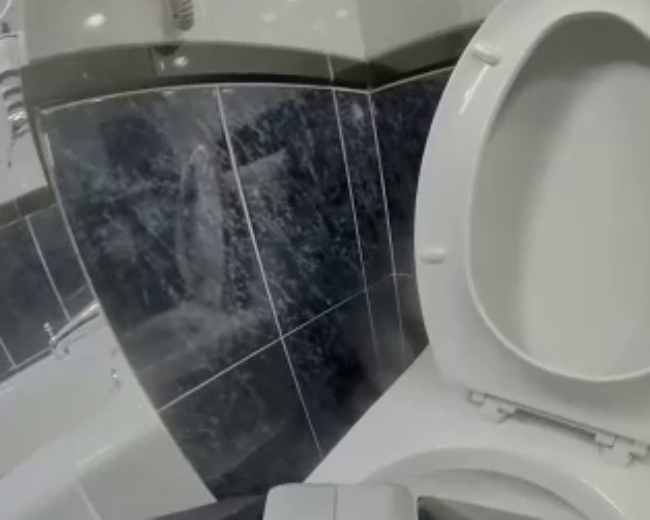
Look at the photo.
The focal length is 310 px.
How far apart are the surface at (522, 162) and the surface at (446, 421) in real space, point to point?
11.3 inches
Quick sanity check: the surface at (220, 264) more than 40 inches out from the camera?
nope
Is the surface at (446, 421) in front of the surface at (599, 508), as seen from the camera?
nope
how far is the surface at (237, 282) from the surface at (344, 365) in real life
12.2 inches
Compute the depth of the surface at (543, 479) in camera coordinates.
8.3 inches
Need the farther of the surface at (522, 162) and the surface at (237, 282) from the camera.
the surface at (237, 282)
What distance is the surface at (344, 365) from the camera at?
25.0 inches
